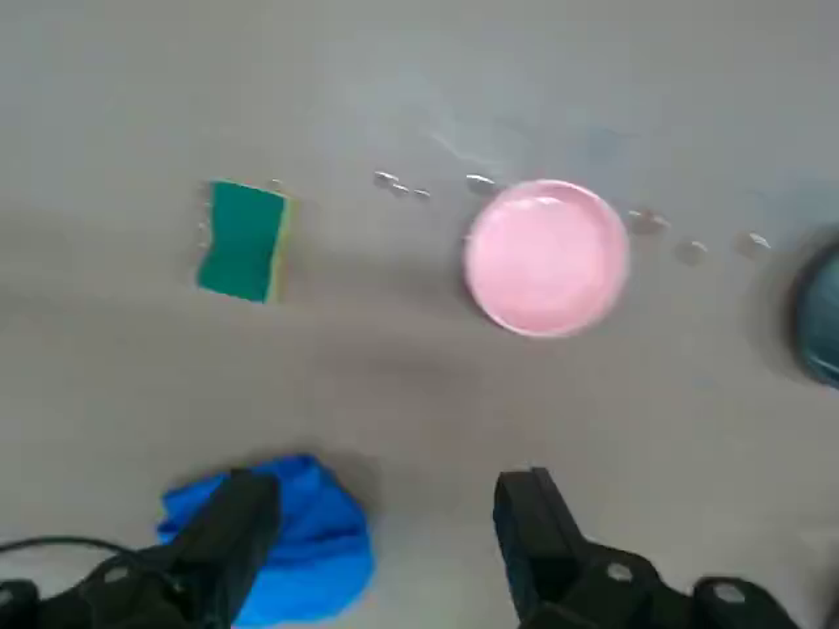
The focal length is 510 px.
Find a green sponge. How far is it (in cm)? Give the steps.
Position in the image: (243, 267)
Edges: (236, 297), (254, 188)
Size in pixels = sqrt((254 - 236)**2 + (297 - 188)**2) = 110 px
Physical size ~ 10.4 cm
Depth = focal length * physical size / size in pixels = 510 * 10.4 / 110 = 48.2 cm
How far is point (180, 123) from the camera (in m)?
0.463
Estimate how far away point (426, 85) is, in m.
0.450
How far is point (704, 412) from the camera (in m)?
0.525
